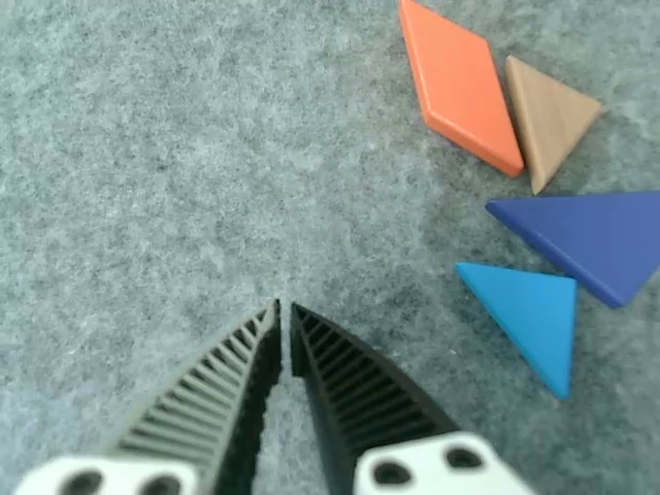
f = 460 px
How far is pixel (x=59, y=347) from me, looking through this camera (cm)? Digits only.
Answer:
16.0
dist pixel (x=315, y=471) to pixel (x=143, y=243) (cm)? Digits only.
Answer:
9.5
what depth is pixel (x=650, y=274) at
(in cm) Digits only.
Answer:
12.6
From the camera, how far is pixel (x=315, y=471) (cm)? Digits only.
Answer:
13.8
Depth estimate for pixel (x=74, y=64), please. (in cm) Digits only.
Answer:
18.8
